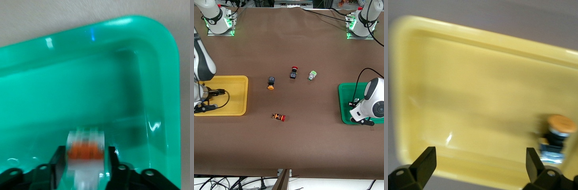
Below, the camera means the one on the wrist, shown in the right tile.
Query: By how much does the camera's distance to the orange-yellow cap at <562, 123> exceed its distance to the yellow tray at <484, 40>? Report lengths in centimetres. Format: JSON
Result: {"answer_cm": 3.6}
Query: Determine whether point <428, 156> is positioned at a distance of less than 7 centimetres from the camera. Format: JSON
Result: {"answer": false}
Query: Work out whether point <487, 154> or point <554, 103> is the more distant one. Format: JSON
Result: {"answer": "point <487, 154>"}
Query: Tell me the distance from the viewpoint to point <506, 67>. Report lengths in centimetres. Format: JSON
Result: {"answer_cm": 21.8}
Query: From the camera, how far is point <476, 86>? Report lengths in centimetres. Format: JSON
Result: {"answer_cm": 23.6}
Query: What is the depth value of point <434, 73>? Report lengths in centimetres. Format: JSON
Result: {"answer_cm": 23.6}
